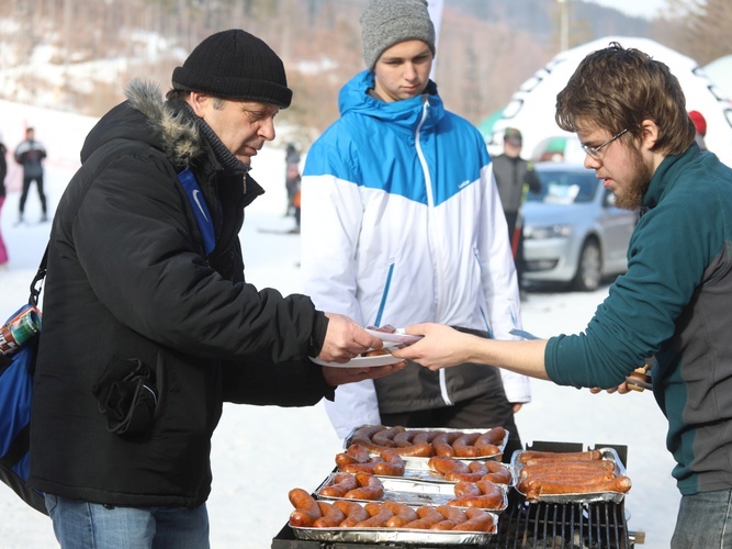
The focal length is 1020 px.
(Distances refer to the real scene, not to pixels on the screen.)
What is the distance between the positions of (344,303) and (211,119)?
1162mm

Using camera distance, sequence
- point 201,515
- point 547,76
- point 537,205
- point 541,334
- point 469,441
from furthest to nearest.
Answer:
point 547,76 > point 537,205 > point 541,334 > point 469,441 > point 201,515

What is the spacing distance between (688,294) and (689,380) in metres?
0.25

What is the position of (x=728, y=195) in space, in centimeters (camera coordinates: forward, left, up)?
(253, -89, 19)

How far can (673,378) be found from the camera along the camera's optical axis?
2.68 m

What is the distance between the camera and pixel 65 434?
2.70 meters

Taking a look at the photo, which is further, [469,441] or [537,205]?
[537,205]

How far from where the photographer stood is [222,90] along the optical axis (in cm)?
284

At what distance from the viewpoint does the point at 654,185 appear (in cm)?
268

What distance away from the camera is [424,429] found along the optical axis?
3.79 metres

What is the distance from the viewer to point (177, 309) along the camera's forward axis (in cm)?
256

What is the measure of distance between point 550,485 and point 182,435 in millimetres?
1193

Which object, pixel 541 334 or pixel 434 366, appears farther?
pixel 541 334

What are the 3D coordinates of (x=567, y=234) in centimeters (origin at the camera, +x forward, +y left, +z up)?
(1522, -300, 60)

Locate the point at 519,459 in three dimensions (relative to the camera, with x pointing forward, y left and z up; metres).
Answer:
(3.56, -0.53, -0.64)

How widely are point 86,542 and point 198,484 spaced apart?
0.33 m

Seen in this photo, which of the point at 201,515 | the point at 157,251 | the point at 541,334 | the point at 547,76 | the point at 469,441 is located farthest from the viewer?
the point at 547,76

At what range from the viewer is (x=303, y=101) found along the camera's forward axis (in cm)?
7057

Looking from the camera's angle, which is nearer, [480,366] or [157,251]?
[157,251]

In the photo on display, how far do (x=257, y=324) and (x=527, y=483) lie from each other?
1.12 meters

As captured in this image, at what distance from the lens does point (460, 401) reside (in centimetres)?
413

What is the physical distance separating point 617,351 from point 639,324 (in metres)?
0.11

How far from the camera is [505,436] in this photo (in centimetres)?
376
